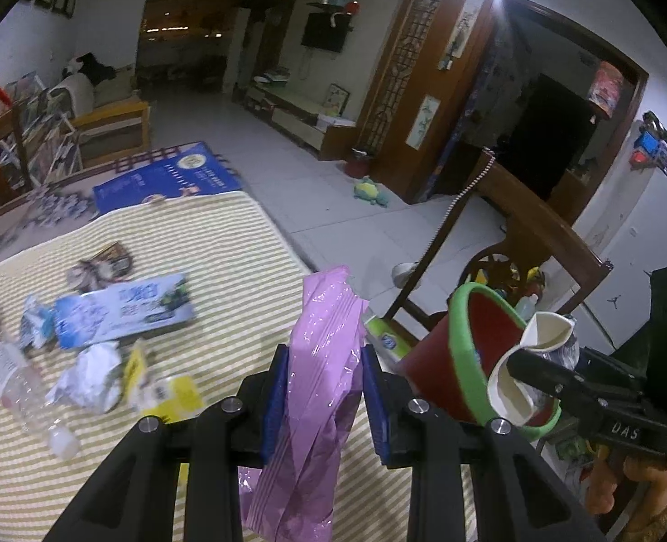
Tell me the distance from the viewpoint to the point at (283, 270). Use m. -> 0.362
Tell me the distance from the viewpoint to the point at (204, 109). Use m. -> 2.898
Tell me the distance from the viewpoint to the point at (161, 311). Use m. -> 0.226
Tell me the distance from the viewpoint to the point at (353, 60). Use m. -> 2.191
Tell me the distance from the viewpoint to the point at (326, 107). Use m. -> 2.621
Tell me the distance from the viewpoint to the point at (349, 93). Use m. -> 2.397
